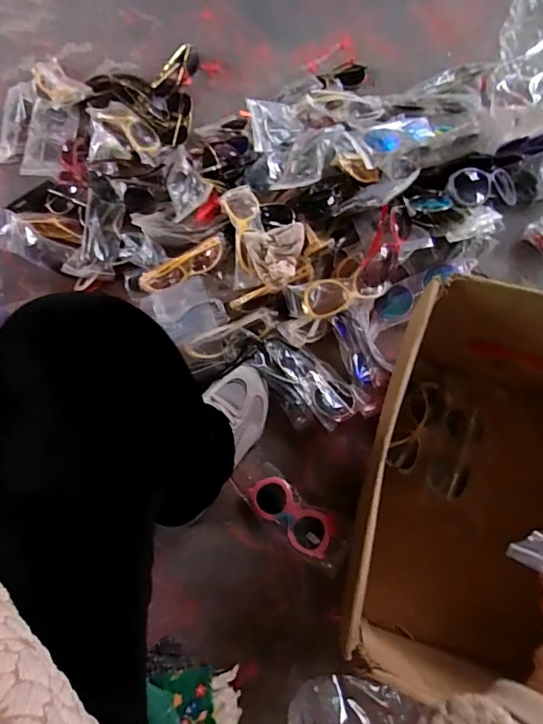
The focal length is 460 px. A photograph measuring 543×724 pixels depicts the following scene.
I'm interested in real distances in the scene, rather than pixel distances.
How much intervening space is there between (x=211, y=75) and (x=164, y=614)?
3.343 feet

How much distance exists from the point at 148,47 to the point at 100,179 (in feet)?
1.363

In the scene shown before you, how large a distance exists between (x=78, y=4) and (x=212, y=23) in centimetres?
34.8

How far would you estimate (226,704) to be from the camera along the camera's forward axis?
1.320ft

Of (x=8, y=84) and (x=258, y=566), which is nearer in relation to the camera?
(x=258, y=566)

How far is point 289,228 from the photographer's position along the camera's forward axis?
0.695 meters

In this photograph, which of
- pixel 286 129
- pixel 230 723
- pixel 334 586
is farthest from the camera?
pixel 286 129

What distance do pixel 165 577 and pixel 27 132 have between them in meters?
0.869

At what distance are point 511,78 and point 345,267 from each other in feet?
1.642

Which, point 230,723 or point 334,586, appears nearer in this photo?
point 230,723

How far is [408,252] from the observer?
71.4 centimetres

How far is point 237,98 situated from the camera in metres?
0.921

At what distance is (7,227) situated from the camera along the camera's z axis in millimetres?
818

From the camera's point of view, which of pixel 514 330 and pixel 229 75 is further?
pixel 229 75

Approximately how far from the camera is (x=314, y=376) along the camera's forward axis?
696 millimetres

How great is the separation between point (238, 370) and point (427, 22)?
971 millimetres

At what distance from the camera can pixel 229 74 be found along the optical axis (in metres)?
0.998

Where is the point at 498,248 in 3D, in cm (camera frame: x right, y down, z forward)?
(38.0, -19.0, 77.6)

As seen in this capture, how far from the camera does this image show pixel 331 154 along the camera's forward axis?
0.764m

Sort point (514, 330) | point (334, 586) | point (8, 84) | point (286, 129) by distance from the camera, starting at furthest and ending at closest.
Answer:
point (8, 84)
point (286, 129)
point (334, 586)
point (514, 330)

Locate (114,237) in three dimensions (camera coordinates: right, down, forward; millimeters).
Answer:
(-273, -216, 803)

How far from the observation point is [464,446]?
0.648 metres

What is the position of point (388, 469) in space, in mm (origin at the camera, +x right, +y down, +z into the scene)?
(162, 148, 639)
